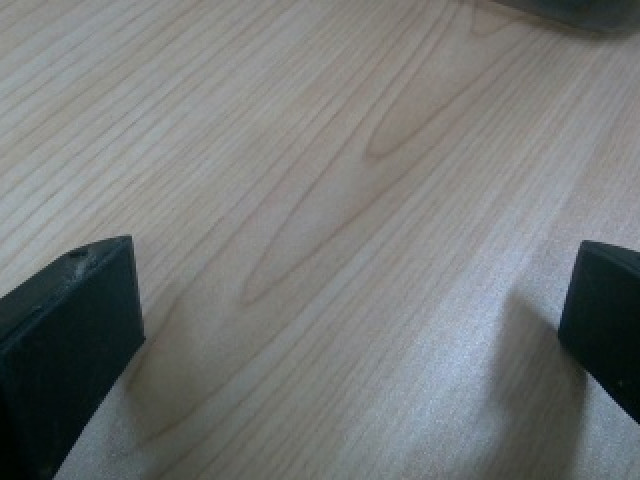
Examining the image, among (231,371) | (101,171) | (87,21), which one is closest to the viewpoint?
(231,371)

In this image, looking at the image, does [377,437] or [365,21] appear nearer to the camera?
[377,437]

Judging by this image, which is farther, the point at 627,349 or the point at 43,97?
the point at 43,97

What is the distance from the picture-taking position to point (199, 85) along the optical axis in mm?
126

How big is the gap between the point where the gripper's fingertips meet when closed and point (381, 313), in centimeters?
1.8

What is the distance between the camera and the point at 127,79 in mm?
127

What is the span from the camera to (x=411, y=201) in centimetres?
11.1

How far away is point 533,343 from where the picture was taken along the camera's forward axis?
97 mm

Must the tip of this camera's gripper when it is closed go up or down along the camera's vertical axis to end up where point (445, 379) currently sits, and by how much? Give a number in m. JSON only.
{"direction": "down", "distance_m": 0.022}

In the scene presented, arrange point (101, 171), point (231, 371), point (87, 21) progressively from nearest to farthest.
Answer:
1. point (231, 371)
2. point (101, 171)
3. point (87, 21)

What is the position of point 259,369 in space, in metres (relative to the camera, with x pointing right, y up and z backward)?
(-0.013, -0.028, -0.093)

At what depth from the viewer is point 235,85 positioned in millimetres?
126

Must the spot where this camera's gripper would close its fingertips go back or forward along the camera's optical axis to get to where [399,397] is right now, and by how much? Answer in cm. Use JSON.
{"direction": "back", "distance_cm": 2.2}

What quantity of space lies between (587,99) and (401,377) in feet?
0.324

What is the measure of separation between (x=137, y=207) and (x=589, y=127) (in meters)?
0.125

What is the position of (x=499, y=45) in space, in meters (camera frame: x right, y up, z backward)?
(0.056, 0.061, -0.136)

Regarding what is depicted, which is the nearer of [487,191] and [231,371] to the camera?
[231,371]

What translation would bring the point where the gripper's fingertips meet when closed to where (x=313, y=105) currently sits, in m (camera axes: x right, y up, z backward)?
(-0.009, 0.046, -0.010)

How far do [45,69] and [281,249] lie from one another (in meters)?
0.094

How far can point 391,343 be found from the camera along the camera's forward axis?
0.096 metres

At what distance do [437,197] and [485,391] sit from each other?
4.8 centimetres

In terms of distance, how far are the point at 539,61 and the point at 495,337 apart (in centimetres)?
8.9

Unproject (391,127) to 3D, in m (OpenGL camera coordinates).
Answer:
(0.020, 0.031, -0.121)

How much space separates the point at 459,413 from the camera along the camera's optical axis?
0.298ft

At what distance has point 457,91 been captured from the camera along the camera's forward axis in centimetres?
12.7

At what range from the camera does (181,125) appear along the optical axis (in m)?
0.120

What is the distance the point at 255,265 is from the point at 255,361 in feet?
0.073
